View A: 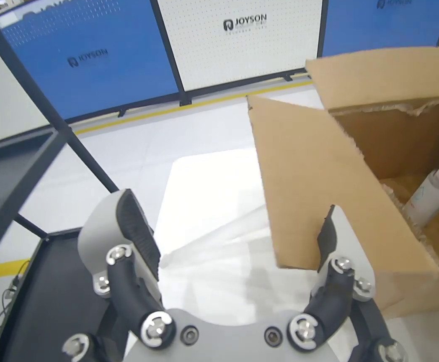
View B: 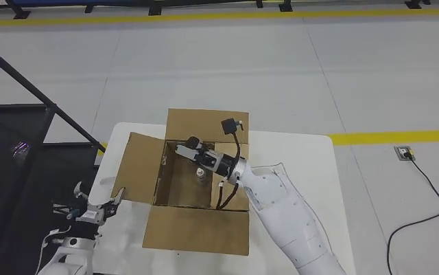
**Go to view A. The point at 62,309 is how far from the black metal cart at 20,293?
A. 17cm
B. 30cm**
A

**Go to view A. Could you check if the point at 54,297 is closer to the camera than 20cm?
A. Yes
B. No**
B

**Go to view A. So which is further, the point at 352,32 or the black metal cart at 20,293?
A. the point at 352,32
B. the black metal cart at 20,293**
A

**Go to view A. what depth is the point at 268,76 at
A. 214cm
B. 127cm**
A

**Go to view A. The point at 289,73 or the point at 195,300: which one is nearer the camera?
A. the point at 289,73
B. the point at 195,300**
B

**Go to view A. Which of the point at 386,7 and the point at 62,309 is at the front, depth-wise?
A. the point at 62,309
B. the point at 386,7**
A

